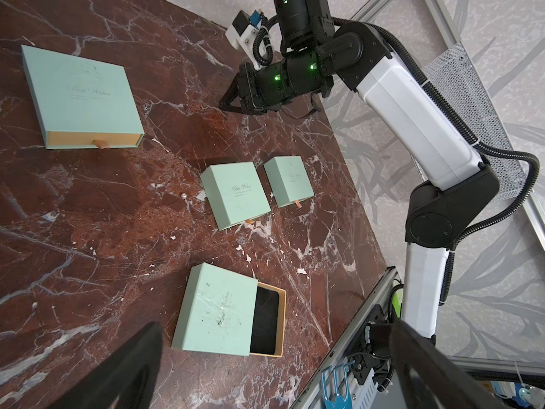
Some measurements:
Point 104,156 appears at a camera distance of 288 millimeters.
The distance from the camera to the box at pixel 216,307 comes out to 288 millimeters.
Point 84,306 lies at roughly 234 millimeters from the camera.
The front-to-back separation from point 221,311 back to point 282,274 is 139 millimeters.
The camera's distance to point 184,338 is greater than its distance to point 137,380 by 173 millimeters.
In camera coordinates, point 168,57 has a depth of 405 millimeters.
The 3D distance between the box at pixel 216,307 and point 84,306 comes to 134 millimeters.
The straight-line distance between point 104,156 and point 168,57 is 221 millimeters.
